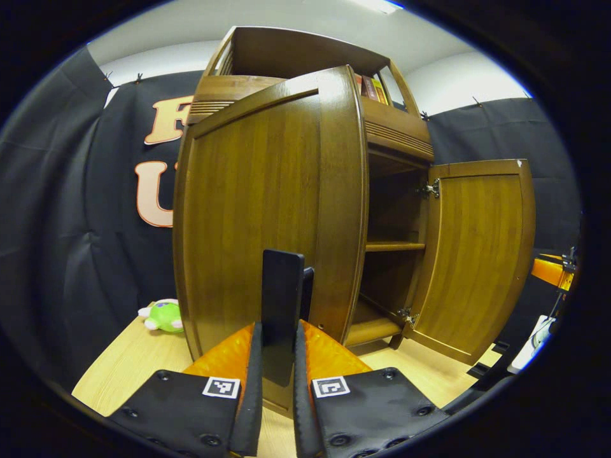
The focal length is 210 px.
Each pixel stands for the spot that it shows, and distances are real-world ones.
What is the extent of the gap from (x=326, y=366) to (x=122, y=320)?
109.9cm

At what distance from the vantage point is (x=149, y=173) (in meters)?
0.680

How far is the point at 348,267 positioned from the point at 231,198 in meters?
0.154

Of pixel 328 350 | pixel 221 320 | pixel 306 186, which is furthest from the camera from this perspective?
pixel 221 320

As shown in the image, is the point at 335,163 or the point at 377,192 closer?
the point at 335,163

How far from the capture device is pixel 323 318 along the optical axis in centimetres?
14.2

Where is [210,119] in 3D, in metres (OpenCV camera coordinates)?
(-0.133, -0.188, 0.238)

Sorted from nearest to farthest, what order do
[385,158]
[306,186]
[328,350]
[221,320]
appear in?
[328,350], [306,186], [221,320], [385,158]

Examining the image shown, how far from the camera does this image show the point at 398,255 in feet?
1.904

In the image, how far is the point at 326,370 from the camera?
73 millimetres

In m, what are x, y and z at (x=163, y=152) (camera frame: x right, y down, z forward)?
(-0.622, -0.400, 0.690)

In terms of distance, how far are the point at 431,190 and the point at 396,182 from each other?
0.523 feet

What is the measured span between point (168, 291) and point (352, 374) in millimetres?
1048

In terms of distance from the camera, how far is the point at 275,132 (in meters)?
0.179

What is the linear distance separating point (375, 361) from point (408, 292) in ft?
0.807

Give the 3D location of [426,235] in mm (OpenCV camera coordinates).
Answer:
(317, 18, 463)

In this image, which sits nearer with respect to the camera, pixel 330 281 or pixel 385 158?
pixel 330 281

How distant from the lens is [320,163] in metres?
0.153

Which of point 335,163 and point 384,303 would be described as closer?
point 335,163

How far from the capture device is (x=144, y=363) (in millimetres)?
284

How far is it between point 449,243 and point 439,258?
0.170 ft

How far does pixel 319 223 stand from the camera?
0.151 metres

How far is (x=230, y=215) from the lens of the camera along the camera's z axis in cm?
21.5
